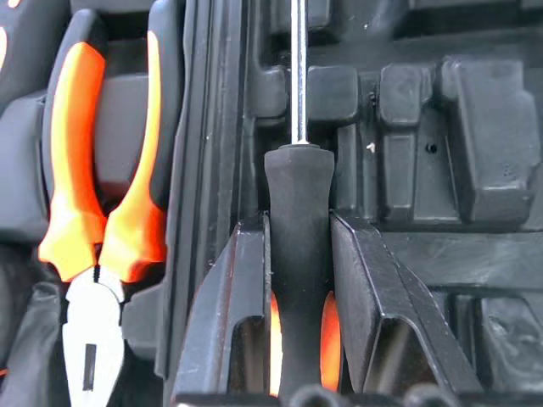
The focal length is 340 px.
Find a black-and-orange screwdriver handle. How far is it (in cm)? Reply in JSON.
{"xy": [134, 241], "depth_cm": 10.9}
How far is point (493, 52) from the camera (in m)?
0.112
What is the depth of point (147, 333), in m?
0.103
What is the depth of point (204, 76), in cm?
11.2
